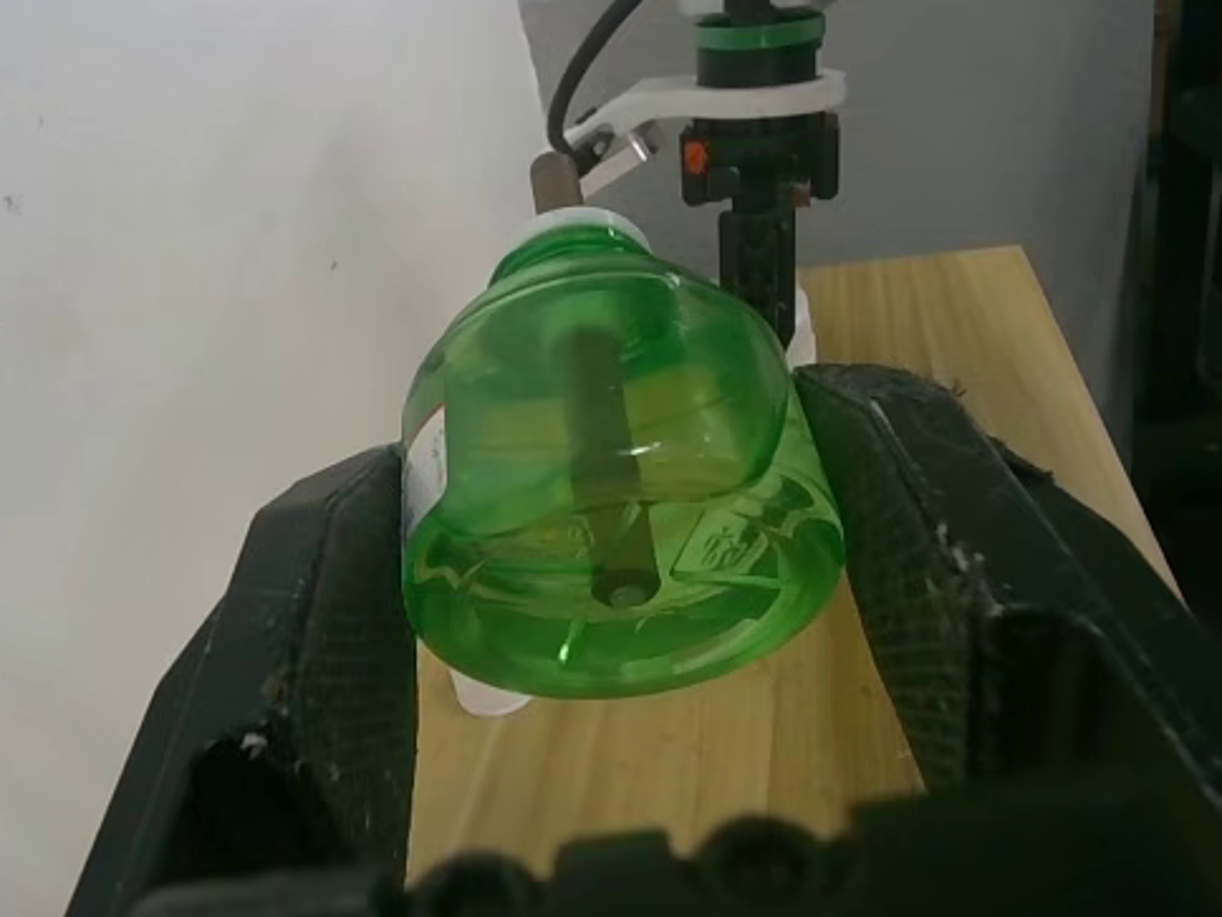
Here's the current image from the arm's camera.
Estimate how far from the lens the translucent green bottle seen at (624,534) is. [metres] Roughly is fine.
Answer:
About 0.09m.
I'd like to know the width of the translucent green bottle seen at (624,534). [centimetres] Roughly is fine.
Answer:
About 4cm.
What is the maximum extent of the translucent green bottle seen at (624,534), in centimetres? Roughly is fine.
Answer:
About 6cm.
